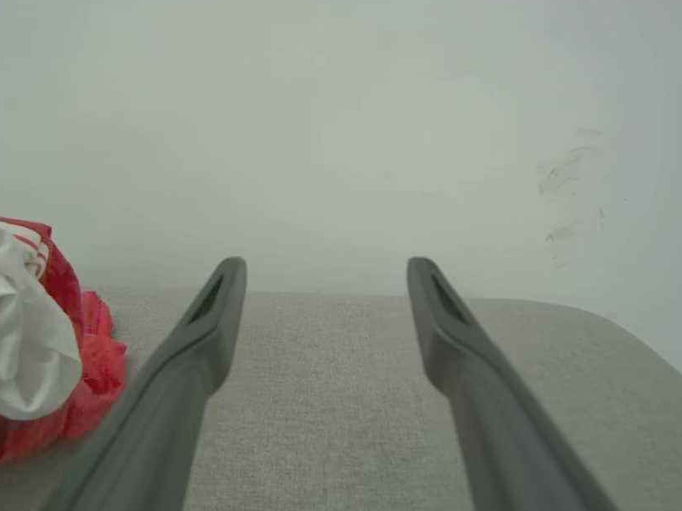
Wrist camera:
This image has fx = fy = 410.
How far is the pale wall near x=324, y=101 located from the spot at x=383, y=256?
24.1 cm.
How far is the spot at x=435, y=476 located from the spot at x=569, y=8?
55.4 cm.
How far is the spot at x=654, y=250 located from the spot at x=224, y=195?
65.6 cm.
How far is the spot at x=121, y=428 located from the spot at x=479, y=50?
57.5 cm.
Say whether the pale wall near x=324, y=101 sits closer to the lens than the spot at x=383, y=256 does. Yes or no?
Yes.
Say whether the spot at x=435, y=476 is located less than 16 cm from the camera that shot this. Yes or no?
No.
